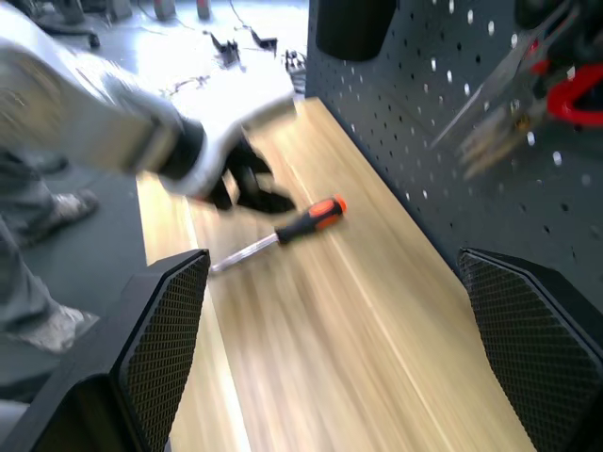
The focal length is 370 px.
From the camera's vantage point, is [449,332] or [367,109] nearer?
[449,332]

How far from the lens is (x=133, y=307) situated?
6.9 cm

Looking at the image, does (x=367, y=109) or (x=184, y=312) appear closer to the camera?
(x=184, y=312)

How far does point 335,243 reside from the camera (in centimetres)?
39.0

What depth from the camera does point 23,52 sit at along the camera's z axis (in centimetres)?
16.4

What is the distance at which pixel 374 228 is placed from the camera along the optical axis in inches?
15.97

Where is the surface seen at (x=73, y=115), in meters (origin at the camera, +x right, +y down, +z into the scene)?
(-0.117, -0.057, 0.191)

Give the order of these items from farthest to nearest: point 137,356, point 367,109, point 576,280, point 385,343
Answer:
point 367,109
point 385,343
point 576,280
point 137,356

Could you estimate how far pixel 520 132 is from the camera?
9.08 inches

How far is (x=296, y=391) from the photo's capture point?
0.957ft

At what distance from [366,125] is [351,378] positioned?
1.003ft

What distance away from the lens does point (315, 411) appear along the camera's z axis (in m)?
0.283

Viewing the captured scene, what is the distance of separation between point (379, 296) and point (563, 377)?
29.0 cm

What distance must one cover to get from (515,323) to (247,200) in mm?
250

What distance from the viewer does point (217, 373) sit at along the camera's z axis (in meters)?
0.298

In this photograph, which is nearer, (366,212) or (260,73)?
(260,73)

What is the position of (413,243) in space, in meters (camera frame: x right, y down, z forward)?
(0.121, 0.019, 0.393)

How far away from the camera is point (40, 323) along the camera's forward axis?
962 millimetres

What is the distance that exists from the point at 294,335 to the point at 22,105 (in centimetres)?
24.8

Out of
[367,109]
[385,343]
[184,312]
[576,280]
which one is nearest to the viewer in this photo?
[184,312]

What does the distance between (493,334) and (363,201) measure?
0.350 meters

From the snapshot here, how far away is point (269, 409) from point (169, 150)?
205 millimetres

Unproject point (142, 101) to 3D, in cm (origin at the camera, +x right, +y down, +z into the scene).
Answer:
(-9.2, -7.4, 21.8)
